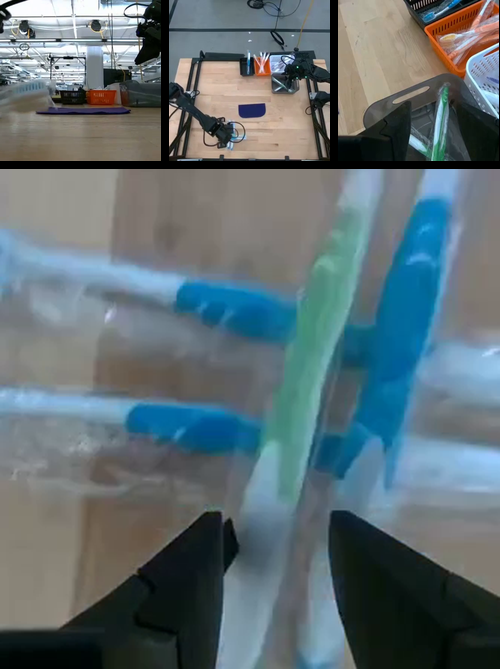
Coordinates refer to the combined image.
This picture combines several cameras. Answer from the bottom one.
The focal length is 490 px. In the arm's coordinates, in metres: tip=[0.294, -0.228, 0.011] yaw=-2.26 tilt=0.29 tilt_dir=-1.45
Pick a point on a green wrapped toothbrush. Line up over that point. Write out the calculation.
Green wrapped toothbrush: pixel (302, 407)
Spot straight below the gripper: (270, 524)
Error right in the picture ≈ 0.006 m
Error up in the picture ≈ 0.027 m
Picture right, in the arm's axes = (cos(yaw), sin(yaw)) = (cos(-2.26), sin(-2.26)) = (-0.636, -0.772)
Picture up, in the arm's axes = (-sin(yaw), cos(yaw)) = (0.772, -0.636)
Move = error right × picture right + error up × picture up = 0.006 × (-0.636, -0.772) + 0.027 × (0.772, -0.636) = (0.017, -0.022) m
New position = tip + move = (0.294, -0.228) + (0.017, -0.022) = (0.311, -0.250) m
Distance to move = √(0.017² + (-0.022)²) = 0.028 m
Already lined up (within 0.02 m)? 0.028 ≥ 0.02, so no
